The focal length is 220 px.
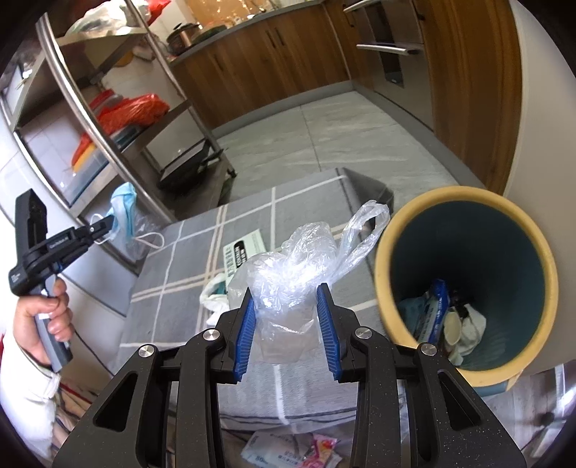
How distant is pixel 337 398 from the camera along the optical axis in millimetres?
181

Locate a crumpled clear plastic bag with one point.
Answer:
(291, 273)

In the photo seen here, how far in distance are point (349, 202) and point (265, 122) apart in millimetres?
1360

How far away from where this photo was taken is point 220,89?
4.278 feet

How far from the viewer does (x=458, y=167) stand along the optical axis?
0.510 meters

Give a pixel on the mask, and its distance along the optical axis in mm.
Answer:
[125,204], 211 mm

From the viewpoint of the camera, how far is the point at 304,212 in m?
0.373

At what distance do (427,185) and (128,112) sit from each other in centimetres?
91.7

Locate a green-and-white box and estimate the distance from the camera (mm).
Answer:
[240,252], 334 mm

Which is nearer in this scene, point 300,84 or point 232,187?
point 232,187

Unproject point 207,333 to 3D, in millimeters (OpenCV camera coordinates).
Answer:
(-31, 37, 76)

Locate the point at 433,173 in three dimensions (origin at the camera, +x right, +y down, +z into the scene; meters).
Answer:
(0.490, -0.219, 0.611)

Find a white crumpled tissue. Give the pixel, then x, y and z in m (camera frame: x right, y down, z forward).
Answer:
(213, 298), at (-0.109, 0.088, 0.301)

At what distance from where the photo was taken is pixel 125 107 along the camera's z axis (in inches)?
16.25

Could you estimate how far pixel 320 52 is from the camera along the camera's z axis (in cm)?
111.9

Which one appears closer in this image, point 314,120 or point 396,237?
point 396,237

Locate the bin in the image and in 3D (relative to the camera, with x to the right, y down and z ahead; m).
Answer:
[465,288], at (0.343, 0.097, 0.322)

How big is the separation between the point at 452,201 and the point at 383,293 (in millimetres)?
177

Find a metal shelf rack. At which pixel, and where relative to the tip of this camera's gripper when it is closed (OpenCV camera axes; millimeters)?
[119, 118], offset (-465, -364, 277)

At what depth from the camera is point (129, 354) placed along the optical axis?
306mm

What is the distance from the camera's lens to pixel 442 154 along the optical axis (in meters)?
0.578

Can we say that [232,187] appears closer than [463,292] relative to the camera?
No

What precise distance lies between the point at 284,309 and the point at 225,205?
0.409 m
